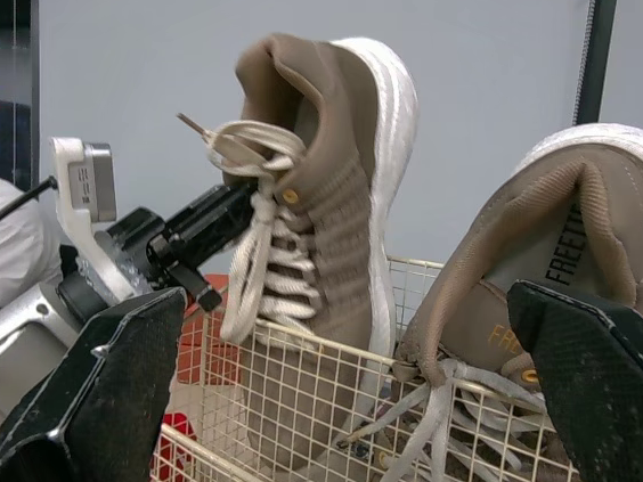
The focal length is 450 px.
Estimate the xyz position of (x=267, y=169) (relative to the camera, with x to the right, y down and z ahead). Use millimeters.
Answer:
(-25, -33, 205)

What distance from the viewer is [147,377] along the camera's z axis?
0.078 meters

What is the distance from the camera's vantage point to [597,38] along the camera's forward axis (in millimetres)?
676

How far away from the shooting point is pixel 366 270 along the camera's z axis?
0.752 ft

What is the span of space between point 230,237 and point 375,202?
75 mm

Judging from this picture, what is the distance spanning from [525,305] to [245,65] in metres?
0.163

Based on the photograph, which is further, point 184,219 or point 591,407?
point 184,219

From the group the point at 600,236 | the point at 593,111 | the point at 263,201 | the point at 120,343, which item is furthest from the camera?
the point at 593,111

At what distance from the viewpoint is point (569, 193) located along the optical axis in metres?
0.153

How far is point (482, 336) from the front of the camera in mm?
180

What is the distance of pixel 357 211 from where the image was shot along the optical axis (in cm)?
21.8

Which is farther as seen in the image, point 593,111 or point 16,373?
point 593,111

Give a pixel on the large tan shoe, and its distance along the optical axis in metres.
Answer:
[333, 204], 0.210 metres

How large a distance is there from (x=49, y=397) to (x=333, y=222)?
163mm

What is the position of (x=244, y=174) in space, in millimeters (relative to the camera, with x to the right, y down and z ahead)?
(-37, -31, 210)

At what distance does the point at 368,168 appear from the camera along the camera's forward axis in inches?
8.72

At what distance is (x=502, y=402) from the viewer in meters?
0.174

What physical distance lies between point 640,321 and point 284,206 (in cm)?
15.7
